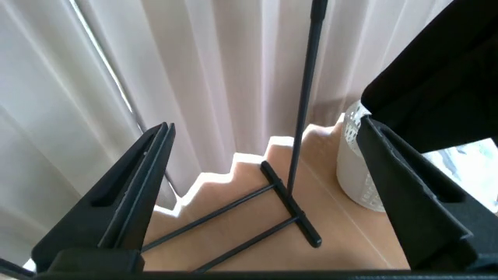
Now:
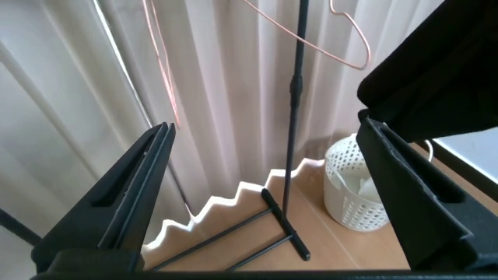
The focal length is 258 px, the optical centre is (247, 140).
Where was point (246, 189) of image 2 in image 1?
[242, 162]
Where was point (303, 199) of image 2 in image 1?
[311, 173]
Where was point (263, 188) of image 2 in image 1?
[263, 160]
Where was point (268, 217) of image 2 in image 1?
[269, 194]
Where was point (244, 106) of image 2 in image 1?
[241, 47]
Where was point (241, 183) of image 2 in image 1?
[236, 154]
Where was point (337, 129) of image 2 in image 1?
[351, 91]
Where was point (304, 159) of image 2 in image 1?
[310, 126]
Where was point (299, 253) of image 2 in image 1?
[307, 238]
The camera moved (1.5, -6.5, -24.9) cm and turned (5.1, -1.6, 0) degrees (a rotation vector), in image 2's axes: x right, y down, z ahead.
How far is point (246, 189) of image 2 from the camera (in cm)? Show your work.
Same point in image 1: (242, 162)
Lens distortion: small
With the camera's turn undone = (242, 162) rotated by (-5.1, 1.6, 0) degrees = (249, 185)
Disparity in y = 185 - 189 = -4 px, too small to triangulate
Depth ~ 141.0 cm
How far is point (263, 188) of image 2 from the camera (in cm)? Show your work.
Same point in image 1: (263, 160)
Lens distortion: small
With the camera's turn undone = (263, 160) rotated by (-5.1, 1.6, 0) degrees = (270, 183)
Disparity in x = 270 - 263 = 7 px, too small to triangulate
Depth ~ 138.2 cm
